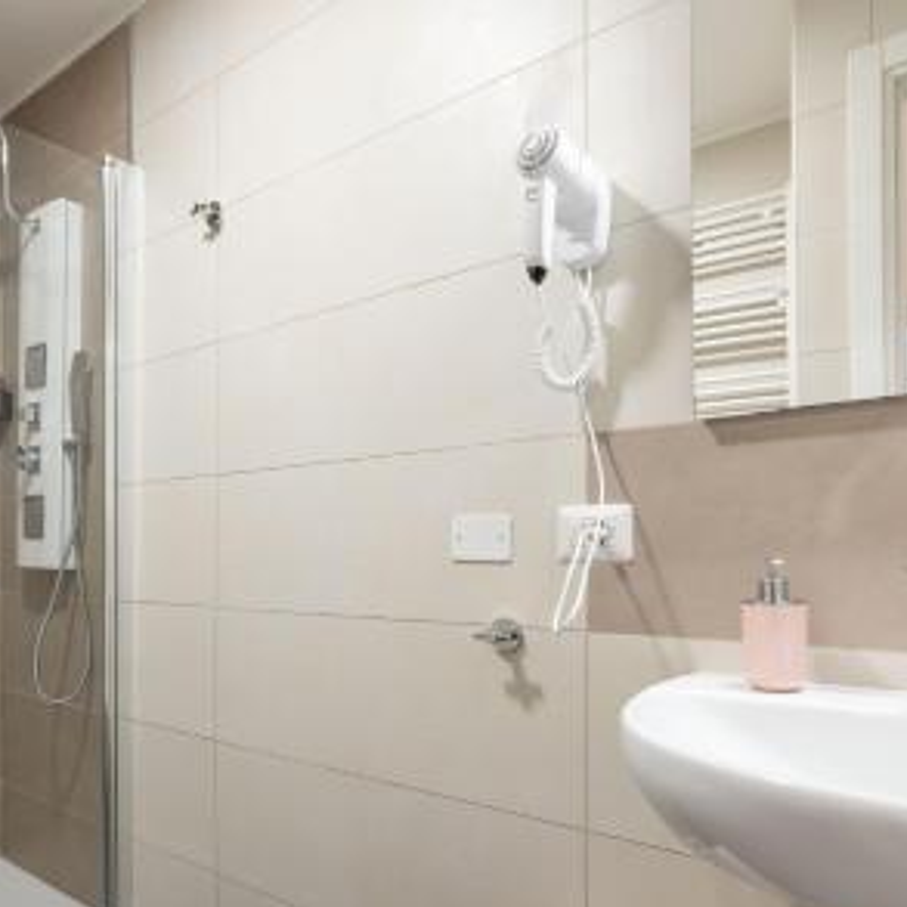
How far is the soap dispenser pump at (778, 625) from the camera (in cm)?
93.7
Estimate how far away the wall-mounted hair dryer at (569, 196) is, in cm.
108.8
